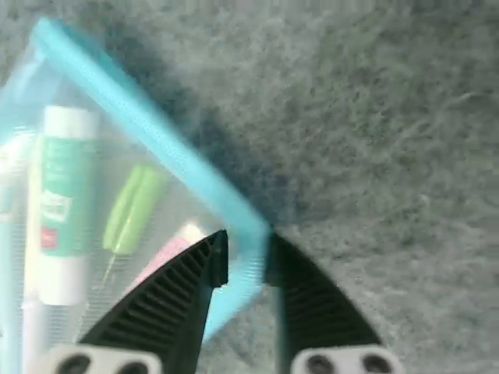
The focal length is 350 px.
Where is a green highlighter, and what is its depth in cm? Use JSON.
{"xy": [139, 195], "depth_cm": 14.6}
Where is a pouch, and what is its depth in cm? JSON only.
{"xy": [107, 194], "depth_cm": 15.0}
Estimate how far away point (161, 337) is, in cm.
8.3
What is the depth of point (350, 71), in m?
0.124
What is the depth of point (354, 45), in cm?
12.3
